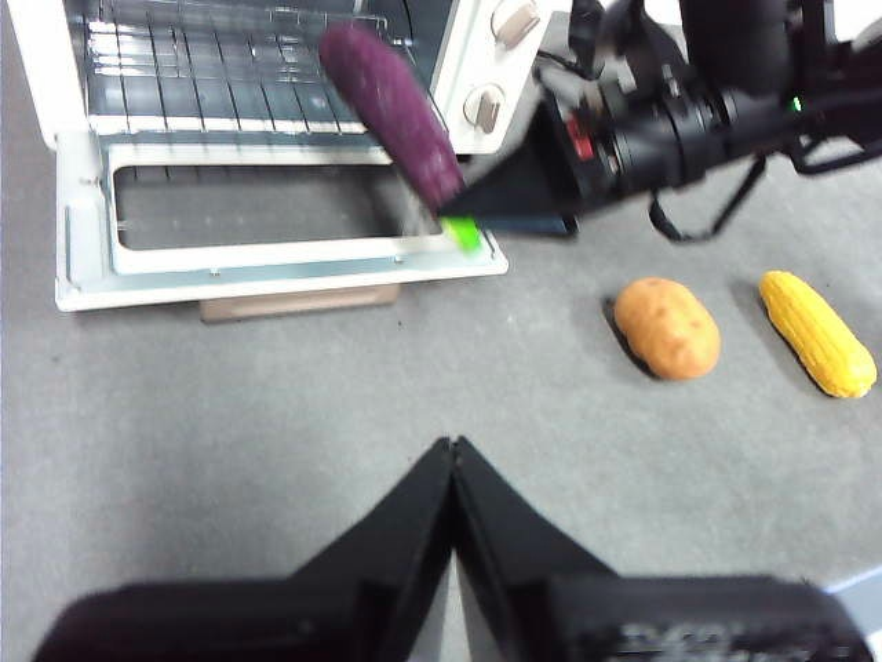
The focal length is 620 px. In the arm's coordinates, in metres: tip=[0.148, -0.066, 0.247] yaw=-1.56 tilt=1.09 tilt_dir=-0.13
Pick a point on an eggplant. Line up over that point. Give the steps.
Eggplant: pixel (393, 112)
Going straight down, the gripper lands: below the image
Error right in the image ≈ -0.012 m
Error up in the image ≈ 0.278 m
Image right, in the arm's axes = (cos(yaw), sin(yaw)) = (cos(-1.56), sin(-1.56)) = (0.011, -1.000)
Image up, in the arm's axes = (-sin(yaw), cos(yaw)) = (1.000, 0.011)
Move = error right × image right + error up × image up = -0.012 × (0.011, -1.000) + 0.278 × (1.000, 0.011) = (0.278, 0.015) m
Goal = tip + move = (0.148, -0.066) + (0.278, 0.015) = (0.426, -0.051) m
Distance to move = √(0.278² + 0.015²) = 0.278 m
Lined up before the move (within 0.02 m)? 0.278 ≥ 0.02, so no
